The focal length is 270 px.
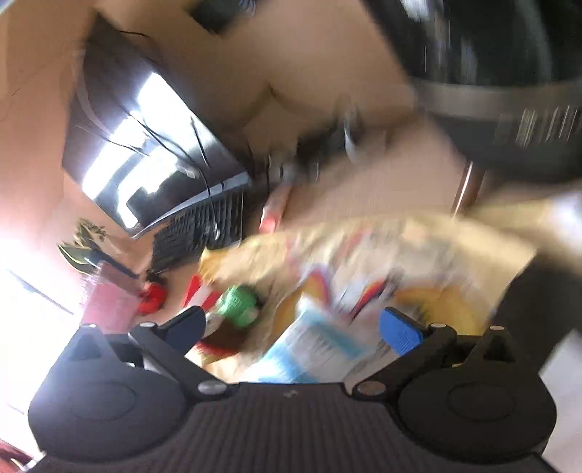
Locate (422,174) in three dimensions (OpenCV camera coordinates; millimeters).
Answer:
(170, -90, 310)

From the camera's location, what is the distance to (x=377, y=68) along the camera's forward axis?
0.34m

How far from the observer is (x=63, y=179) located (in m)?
1.02

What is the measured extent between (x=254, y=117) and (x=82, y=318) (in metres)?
0.71

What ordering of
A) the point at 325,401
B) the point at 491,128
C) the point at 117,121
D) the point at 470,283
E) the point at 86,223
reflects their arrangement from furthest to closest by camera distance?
the point at 86,223 → the point at 117,121 → the point at 470,283 → the point at 491,128 → the point at 325,401

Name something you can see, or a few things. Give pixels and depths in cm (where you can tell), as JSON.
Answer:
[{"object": "packet", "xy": [317, 349], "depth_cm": 22.7}, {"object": "keyboard", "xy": [204, 226], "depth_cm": 56.4}, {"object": "black round appliance", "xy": [509, 91]}, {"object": "green toy", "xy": [238, 300], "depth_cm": 35.2}, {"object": "monitor", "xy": [146, 153], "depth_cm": 45.7}]

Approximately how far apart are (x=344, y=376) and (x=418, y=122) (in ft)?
1.23

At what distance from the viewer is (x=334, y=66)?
355mm

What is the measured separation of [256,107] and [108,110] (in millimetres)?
292

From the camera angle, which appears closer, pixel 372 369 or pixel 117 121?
pixel 372 369

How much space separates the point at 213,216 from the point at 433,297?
447mm

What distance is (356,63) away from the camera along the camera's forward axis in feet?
1.11

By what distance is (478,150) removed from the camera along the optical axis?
6.56 inches

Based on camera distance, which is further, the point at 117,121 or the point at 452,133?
the point at 117,121

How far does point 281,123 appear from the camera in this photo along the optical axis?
48.6 centimetres

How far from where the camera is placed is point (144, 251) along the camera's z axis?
0.97 meters

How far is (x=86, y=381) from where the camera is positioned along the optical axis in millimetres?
43

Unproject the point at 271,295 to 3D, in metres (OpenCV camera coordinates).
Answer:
(-0.026, 0.070, 0.367)
